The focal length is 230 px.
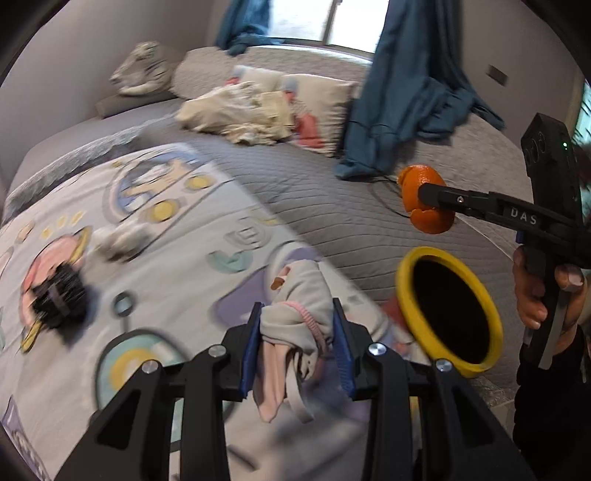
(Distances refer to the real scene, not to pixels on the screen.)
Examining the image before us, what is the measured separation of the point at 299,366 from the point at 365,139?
962 mm

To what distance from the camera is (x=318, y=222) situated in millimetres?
574

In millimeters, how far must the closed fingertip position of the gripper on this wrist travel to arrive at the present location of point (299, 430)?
113

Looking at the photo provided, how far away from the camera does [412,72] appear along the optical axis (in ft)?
2.244

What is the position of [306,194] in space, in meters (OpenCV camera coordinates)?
(0.030, -0.161, 0.628)

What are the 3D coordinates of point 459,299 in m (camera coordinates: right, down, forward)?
(0.365, 0.107, 0.404)

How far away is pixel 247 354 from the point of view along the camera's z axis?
77 millimetres

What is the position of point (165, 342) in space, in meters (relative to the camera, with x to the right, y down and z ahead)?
(-0.124, 0.086, 0.178)

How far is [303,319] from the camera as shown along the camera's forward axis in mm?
100

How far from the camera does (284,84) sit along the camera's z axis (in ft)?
2.909

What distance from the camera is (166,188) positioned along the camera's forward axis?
1.063 ft

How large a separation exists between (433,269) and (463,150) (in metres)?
0.697

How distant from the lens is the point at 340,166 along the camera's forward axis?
79.7 centimetres

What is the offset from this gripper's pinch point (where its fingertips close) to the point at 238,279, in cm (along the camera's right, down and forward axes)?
(-6.2, -0.5, 10.8)

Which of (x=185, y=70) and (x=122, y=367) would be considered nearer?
(x=122, y=367)

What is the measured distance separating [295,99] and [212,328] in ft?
3.281

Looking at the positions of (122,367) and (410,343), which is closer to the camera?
(122,367)

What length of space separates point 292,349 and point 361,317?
167 mm

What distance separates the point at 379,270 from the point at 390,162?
602 mm

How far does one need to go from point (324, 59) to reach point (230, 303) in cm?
128.0

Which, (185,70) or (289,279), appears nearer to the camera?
(289,279)

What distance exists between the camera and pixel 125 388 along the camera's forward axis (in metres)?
0.049

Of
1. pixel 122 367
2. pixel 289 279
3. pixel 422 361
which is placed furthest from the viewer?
pixel 422 361

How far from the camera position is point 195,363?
6.6 cm

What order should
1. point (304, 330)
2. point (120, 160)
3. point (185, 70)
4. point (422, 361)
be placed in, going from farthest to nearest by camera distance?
point (185, 70), point (120, 160), point (422, 361), point (304, 330)

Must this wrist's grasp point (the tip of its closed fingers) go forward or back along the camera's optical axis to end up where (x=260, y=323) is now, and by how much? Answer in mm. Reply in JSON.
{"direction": "back", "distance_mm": 31}

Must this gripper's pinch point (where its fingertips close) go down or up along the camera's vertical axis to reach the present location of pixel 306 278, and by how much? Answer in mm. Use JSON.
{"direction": "up", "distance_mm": 21}
